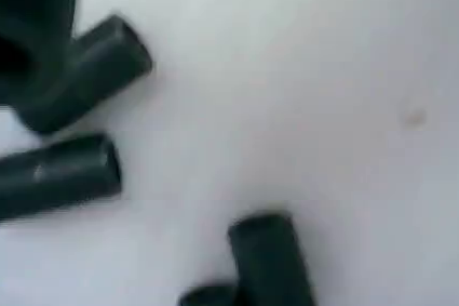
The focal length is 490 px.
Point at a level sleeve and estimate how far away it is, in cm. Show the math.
Location: (48, 178)
Edges: (40, 148), (55, 209)
Apparent size = sqrt((55 - 40)**2 + (209 - 148)**2) = 63 px
Actual size ~ 3.3 cm
Depth = focal length * actual size / apparent size = 490 * 3.3 / 63 = 25.7 cm
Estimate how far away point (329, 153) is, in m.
0.302
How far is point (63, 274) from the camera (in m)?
0.259
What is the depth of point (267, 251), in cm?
25.4
